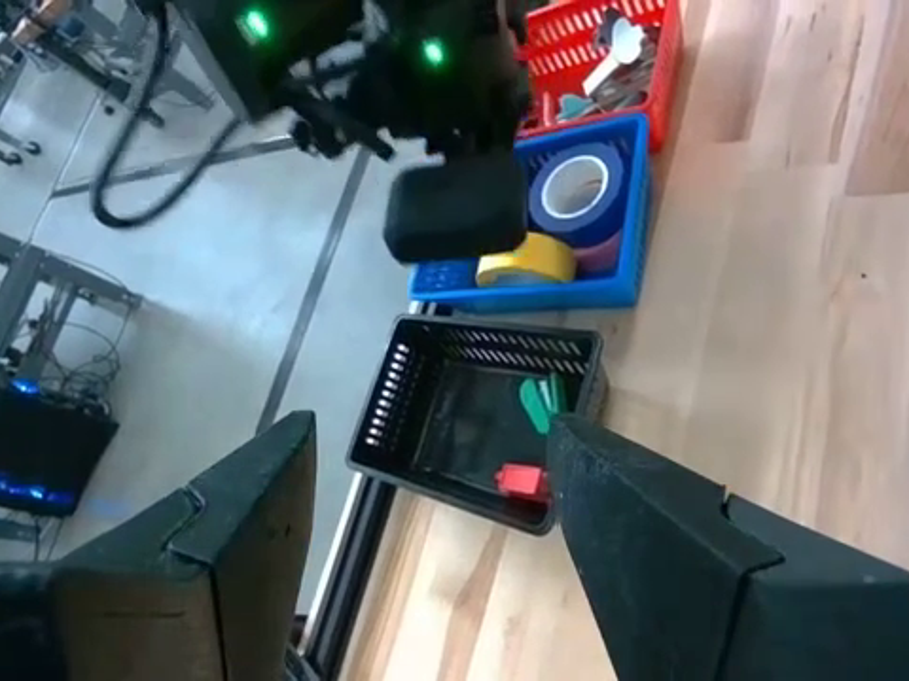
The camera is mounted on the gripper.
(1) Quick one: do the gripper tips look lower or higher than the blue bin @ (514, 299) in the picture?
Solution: lower
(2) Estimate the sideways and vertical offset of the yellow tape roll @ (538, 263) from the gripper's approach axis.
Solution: right: 8.3 cm, then down: 2.4 cm
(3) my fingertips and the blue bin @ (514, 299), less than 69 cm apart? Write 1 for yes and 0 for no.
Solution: 1
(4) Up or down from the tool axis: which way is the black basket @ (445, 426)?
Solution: down
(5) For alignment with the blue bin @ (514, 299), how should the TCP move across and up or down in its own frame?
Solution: right: 7.1 cm, then down: 4.8 cm
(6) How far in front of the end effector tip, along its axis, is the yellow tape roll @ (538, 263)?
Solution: about 26.6 cm
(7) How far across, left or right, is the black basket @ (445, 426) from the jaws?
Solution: right: 3.5 cm
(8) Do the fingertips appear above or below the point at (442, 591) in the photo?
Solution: above
